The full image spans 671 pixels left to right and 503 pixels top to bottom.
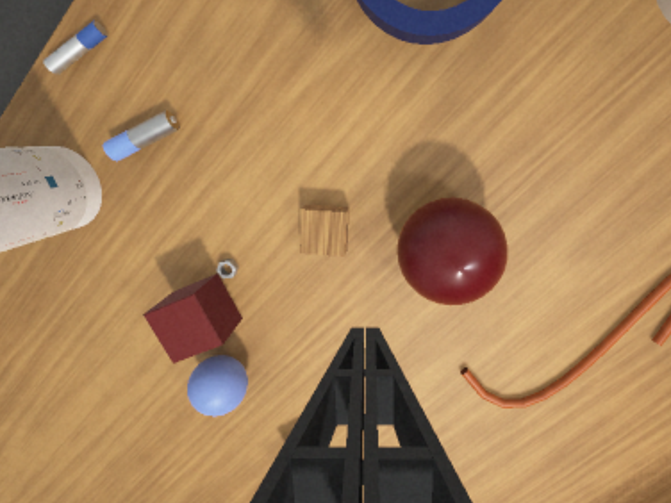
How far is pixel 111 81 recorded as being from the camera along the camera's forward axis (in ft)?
0.875

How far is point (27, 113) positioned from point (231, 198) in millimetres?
151

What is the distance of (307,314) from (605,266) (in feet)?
0.712

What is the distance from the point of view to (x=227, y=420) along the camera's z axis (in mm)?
339

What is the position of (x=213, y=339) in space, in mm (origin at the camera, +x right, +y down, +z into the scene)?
(-81, 59, 270)

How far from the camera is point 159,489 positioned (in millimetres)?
371

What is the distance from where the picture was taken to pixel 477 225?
0.688 ft

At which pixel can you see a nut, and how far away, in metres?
[225,273], 0.295 metres

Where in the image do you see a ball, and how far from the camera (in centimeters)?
(452,250), 20.7 centimeters

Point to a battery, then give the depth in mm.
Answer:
[141, 136], 261 mm

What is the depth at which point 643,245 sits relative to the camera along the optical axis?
25.6 centimetres

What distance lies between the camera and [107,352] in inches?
13.09

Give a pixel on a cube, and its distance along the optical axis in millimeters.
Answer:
(193, 318), 267 millimeters

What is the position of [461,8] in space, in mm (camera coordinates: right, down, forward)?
(70, -135, 207)

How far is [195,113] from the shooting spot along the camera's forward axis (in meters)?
0.266

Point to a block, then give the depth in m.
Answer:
[323,230], 0.262 m

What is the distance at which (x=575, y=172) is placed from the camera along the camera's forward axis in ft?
0.812
